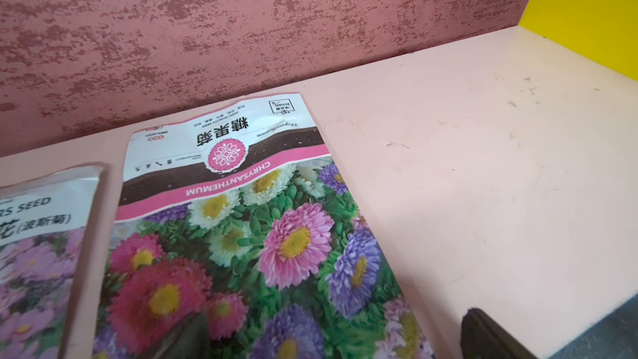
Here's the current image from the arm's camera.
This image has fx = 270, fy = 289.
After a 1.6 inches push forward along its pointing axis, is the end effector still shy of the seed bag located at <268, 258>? No
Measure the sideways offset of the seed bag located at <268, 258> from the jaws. 1.1 inches to the left
